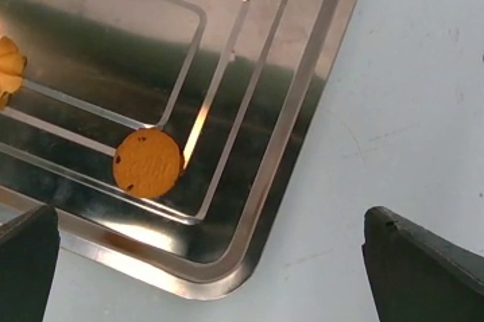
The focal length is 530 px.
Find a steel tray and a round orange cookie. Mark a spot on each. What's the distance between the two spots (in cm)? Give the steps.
Steel tray: pixel (198, 16), depth ≈ 34.2 cm
Round orange cookie: pixel (147, 162), depth ≈ 32.4 cm
Difference across the image ≈ 9.9 cm
Depth difference = 34.2 - 32.4 = 1.8 cm
Total distance = sqrt(difference across the image^2 + depth difference^2) = sqrt(9.9^2 + 1.8^2) = 10.1 cm
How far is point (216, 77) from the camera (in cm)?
33.7
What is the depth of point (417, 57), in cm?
33.7
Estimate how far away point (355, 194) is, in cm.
32.7
